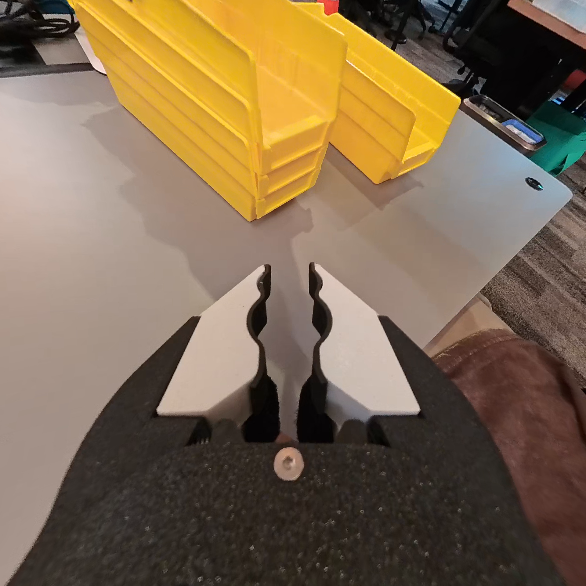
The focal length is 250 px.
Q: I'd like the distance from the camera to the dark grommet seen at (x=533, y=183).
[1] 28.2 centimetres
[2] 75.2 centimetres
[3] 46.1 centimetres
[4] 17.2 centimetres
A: 3
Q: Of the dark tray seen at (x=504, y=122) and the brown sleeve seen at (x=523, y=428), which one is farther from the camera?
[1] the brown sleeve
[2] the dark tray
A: 2
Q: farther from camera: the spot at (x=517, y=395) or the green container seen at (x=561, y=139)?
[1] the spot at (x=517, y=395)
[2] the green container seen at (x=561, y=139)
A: 2
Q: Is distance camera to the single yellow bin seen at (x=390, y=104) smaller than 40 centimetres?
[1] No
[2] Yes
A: 2
